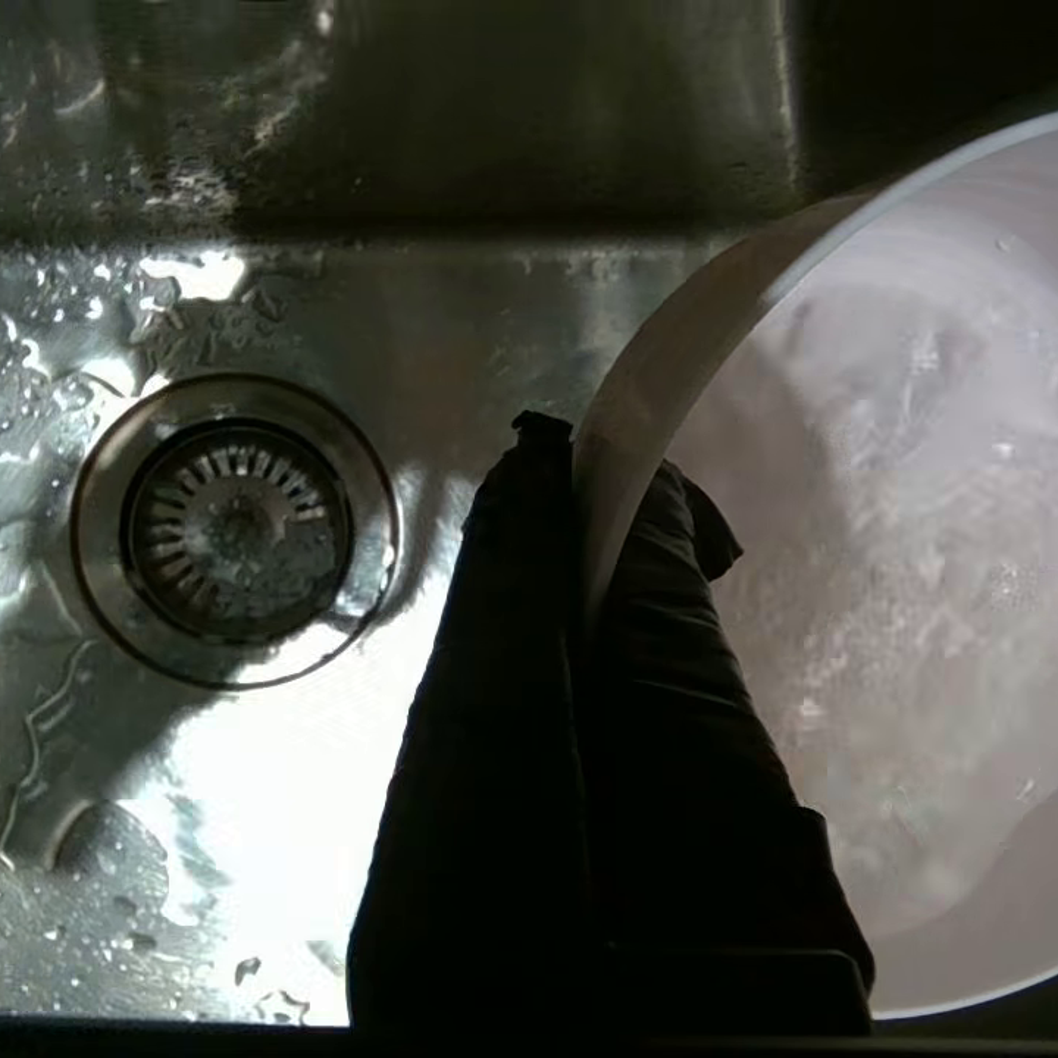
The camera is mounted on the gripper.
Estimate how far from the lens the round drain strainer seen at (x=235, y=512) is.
around 0.344 m
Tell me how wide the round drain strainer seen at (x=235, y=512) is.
around 0.112 m
